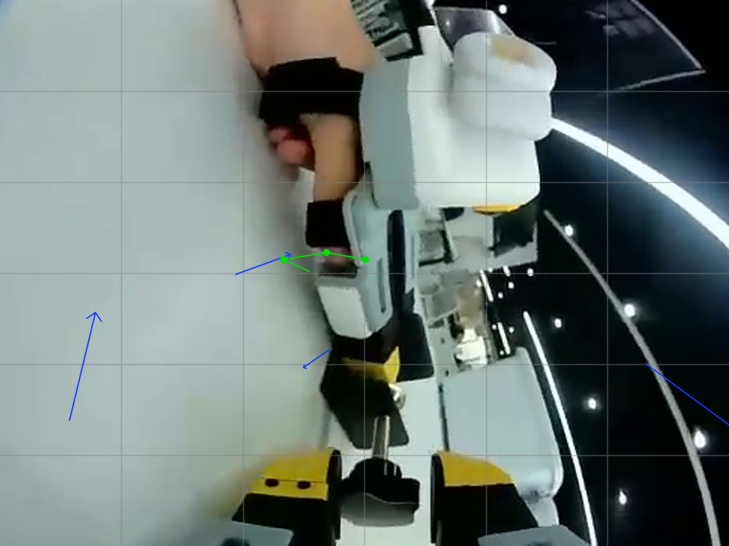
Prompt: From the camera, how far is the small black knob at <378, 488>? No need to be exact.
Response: ~90 millimetres.

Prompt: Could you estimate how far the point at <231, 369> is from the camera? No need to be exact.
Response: ~92 millimetres.

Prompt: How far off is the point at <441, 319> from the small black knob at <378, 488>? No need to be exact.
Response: ~3068 millimetres.

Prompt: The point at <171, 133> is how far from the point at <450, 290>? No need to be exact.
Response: ~3124 millimetres.

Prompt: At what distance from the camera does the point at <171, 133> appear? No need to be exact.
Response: ~80 millimetres.

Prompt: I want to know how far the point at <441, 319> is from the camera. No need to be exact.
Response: ~3037 millimetres.

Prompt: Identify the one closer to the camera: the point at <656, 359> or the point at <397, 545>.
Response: The point at <397, 545>.

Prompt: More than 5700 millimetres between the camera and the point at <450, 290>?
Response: No.

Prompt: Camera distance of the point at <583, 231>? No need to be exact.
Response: ~3287 millimetres.

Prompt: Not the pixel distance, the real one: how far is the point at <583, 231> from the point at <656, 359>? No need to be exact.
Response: ~1869 millimetres.

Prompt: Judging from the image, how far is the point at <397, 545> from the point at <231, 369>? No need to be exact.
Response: ~236 millimetres.

